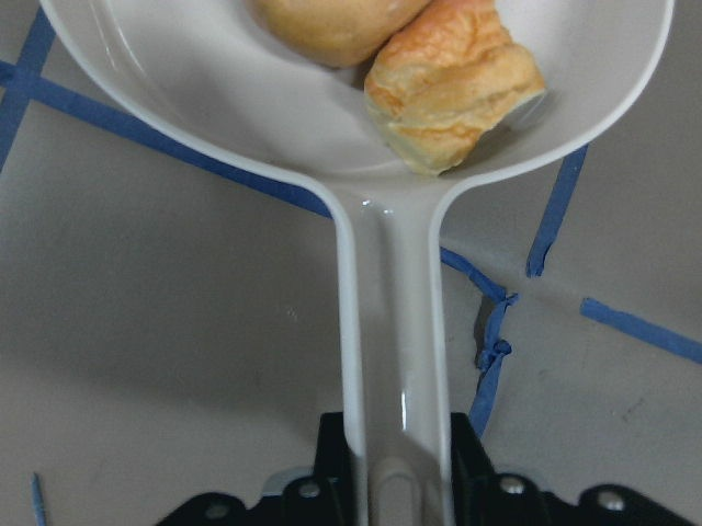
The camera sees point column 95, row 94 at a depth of 21.2 centimetres.
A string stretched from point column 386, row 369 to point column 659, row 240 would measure 18.4 centimetres.
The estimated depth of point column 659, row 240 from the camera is 25.2 centimetres.
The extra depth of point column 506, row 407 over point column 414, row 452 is 10.3 centimetres.
